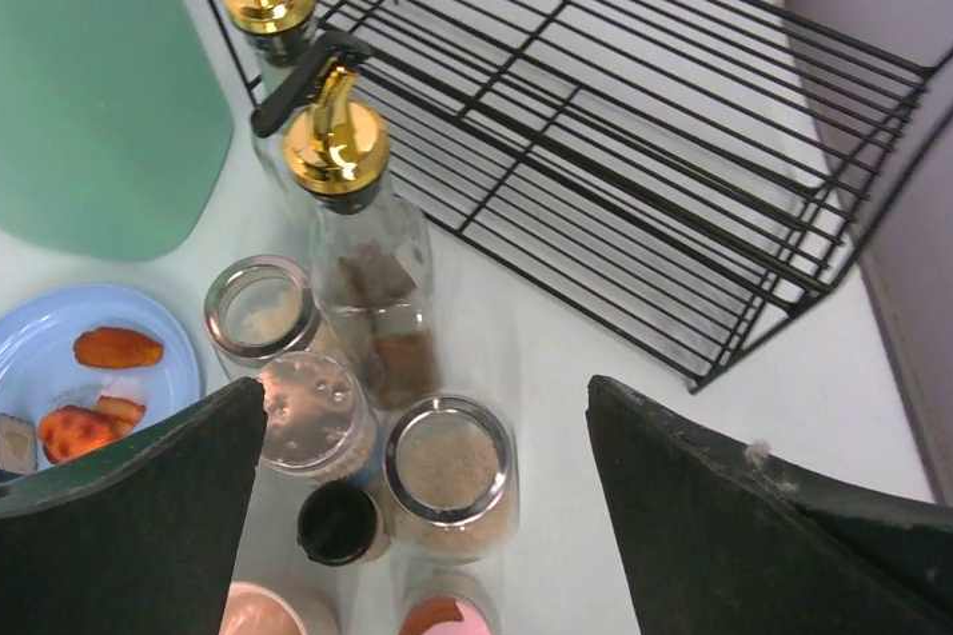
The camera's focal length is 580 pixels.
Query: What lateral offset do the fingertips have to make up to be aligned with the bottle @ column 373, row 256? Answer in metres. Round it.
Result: 0.02 m to the left.
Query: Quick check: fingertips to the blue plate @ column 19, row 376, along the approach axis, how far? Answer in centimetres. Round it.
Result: 16 cm.
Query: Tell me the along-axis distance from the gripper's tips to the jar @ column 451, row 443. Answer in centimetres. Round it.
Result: 6 cm.
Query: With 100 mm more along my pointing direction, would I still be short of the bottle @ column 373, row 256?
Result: No.
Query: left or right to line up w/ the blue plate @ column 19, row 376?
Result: Left.
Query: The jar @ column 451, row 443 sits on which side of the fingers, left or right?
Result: Right.
